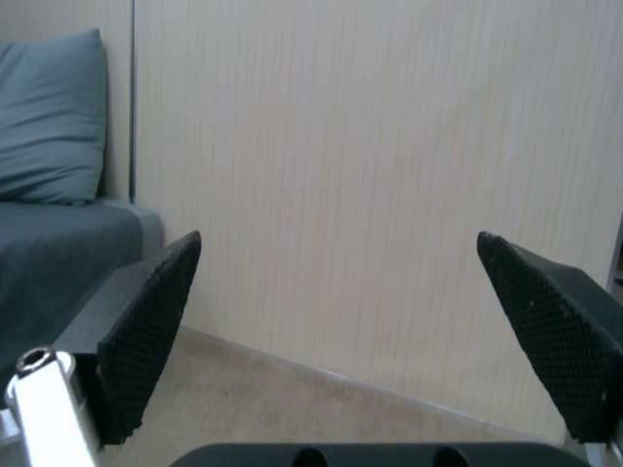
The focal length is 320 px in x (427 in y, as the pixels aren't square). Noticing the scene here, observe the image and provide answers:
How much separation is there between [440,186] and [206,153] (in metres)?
0.659

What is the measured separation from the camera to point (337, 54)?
79.3cm

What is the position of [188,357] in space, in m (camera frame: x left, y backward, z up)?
(0.366, -0.931, -0.272)

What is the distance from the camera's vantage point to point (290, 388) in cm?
87.5

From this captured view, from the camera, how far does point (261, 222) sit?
3.054 feet

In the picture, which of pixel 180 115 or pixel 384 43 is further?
pixel 180 115

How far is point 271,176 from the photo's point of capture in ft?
2.947

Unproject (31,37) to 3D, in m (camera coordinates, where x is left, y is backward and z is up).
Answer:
(0.919, -1.026, 0.484)

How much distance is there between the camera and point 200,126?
935 mm

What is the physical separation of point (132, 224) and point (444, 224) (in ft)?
2.755

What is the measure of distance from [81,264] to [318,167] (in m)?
0.596

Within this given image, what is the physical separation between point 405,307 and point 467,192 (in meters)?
0.270

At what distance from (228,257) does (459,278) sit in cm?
65.9

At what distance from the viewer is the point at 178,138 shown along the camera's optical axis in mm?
960

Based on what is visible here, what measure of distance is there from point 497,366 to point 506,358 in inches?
1.05

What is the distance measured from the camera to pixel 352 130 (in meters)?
0.814

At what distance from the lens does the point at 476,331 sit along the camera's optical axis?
0.805 m

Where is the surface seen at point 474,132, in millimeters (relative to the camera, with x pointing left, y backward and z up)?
(-377, -733, 179)

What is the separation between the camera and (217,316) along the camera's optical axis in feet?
3.371

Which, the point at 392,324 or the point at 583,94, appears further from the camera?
the point at 392,324

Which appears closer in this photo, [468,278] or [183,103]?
[468,278]
